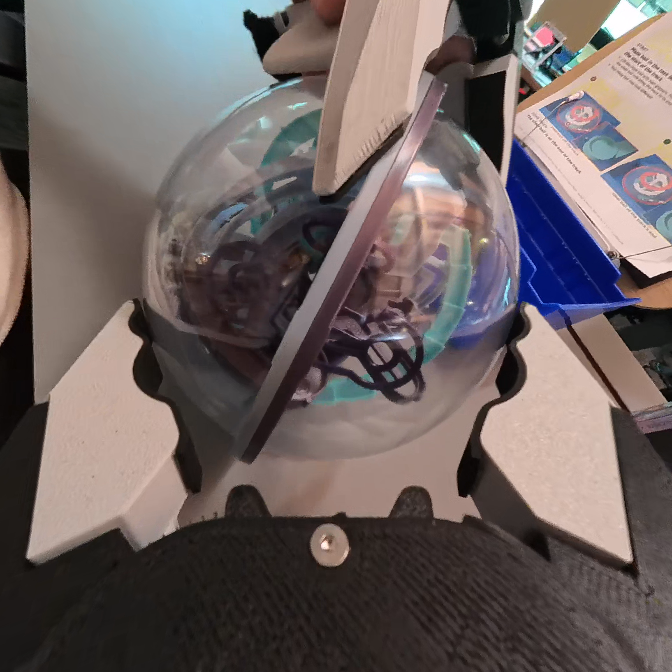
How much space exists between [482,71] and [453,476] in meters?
0.250

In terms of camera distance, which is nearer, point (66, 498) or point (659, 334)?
point (66, 498)

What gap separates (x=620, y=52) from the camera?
41.4 cm

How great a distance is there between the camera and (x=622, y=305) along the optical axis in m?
0.317

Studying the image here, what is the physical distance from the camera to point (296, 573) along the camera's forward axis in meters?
0.049

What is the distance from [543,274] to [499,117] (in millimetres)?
342

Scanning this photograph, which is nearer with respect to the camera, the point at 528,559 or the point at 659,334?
the point at 528,559

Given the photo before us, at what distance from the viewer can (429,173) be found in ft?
0.289

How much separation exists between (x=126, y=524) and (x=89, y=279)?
0.175 metres

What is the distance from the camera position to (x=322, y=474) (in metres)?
0.205

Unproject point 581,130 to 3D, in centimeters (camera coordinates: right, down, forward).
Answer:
(32.0, -27.2, 42.2)

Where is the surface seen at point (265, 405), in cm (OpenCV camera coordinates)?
(-1.7, 1.6, 8.2)

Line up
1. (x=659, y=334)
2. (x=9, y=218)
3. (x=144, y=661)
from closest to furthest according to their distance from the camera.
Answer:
(x=144, y=661)
(x=9, y=218)
(x=659, y=334)

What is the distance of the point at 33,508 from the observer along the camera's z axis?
58 mm

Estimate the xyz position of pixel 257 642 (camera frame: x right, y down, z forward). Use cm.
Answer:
(-1.0, 3.7, 4.3)

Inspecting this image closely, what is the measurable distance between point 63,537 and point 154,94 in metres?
0.350

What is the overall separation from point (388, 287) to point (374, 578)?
6.0 cm

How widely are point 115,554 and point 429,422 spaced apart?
0.278 feet

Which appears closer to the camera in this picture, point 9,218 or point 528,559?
point 528,559

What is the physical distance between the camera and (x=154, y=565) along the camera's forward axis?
4.9 centimetres

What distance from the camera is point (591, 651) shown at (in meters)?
0.044

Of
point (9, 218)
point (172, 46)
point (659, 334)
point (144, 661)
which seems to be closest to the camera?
point (144, 661)

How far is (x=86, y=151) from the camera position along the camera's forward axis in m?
0.217
